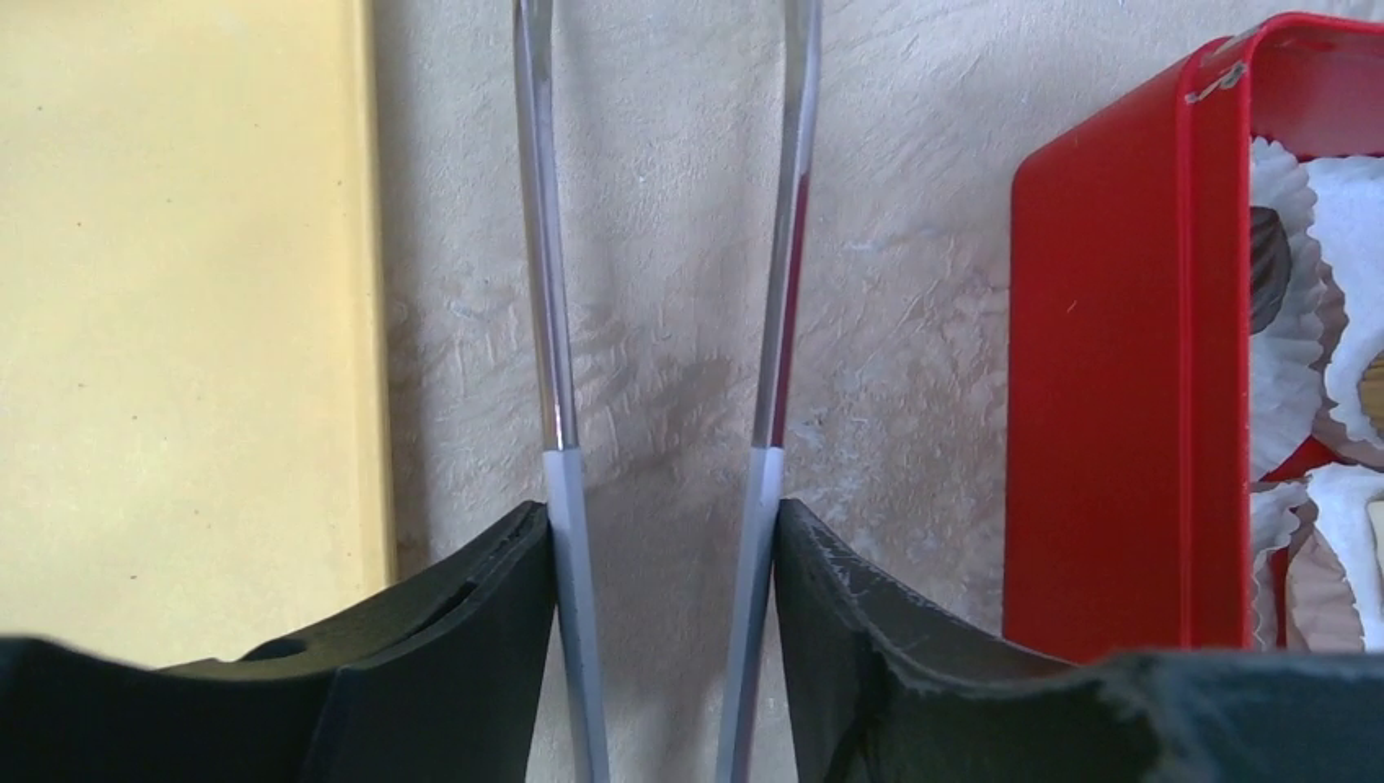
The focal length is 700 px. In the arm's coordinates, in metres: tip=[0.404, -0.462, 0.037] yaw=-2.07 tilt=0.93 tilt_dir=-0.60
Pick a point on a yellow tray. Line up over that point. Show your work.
Yellow tray: pixel (195, 468)
Where the gripper would land: (660, 512)
Error right in the image ≈ -0.100 m
Error up in the image ≈ 0.010 m
Image right, in the arm's axes = (cos(yaw), sin(yaw)) = (cos(-2.07), sin(-2.07)) = (-0.479, -0.878)
Image up, in the arm's axes = (-sin(yaw), cos(yaw)) = (0.878, -0.479)
Move = error right × image right + error up × image up = -0.100 × (-0.479, -0.878) + 0.010 × (0.878, -0.479) = (0.057, 0.083) m
New position = tip + move = (0.404, -0.462) + (0.057, 0.083) = (0.461, -0.379) m
Length of the move = √(0.057² + 0.083²) = 0.101 m
Lined up already (within 0.02 m)? 0.101 ≥ 0.02, so no
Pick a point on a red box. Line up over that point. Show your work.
Red box: pixel (1126, 529)
Where the gripper would land: (660, 512)
Error right in the image ≈ 0.086 m
Error up in the image ≈ -0.001 m
Image right, in the arm's axes = (cos(yaw), sin(yaw)) = (cos(-2.07), sin(-2.07)) = (-0.479, -0.878)
Image up, in the arm's axes = (-sin(yaw), cos(yaw)) = (0.878, -0.479)
Move = error right × image right + error up × image up = 0.086 × (-0.479, -0.878) + (-0.001) × (0.878, -0.479) = (-0.042, -0.075) m
New position = tip + move = (0.404, -0.462) + (-0.042, -0.075) = (0.362, -0.537) m
Length of the move = √((-0.042)² + (-0.075)²) = 0.086 m
Lined up already (within 0.02 m)? 0.086 ≥ 0.02, so no
